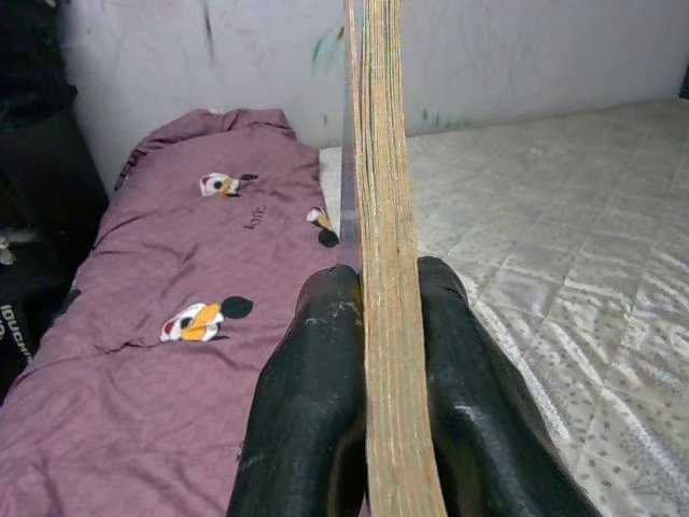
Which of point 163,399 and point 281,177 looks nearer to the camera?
point 163,399

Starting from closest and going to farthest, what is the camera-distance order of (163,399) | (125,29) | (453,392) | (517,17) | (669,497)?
1. (453,392)
2. (669,497)
3. (163,399)
4. (125,29)
5. (517,17)

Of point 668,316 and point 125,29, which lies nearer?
point 668,316

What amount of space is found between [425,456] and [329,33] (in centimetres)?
128.1

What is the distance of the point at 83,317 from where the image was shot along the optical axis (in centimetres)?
68.4

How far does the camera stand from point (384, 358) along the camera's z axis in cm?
6.4

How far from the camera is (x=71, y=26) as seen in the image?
1067 millimetres

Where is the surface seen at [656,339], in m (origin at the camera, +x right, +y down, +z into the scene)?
(0.396, 0.104, 0.562)

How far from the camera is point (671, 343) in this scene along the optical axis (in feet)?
1.824

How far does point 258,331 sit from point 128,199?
1.867ft

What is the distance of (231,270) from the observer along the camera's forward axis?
29.40 inches

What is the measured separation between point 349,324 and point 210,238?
815 millimetres

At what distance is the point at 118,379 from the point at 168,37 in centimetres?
92.3

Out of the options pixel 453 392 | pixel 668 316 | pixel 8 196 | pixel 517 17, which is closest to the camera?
pixel 453 392

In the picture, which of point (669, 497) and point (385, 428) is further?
point (669, 497)

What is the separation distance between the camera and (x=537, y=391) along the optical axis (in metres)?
0.512

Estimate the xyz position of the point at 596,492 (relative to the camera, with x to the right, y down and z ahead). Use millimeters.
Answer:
(234, 220, 411)

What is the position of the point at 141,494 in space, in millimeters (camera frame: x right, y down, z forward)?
(-201, 229, 424)

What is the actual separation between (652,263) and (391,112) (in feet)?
2.549

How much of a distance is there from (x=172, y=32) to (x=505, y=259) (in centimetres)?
98.8

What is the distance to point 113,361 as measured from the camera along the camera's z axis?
59.8 cm

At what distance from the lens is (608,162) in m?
1.048

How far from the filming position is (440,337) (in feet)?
0.215
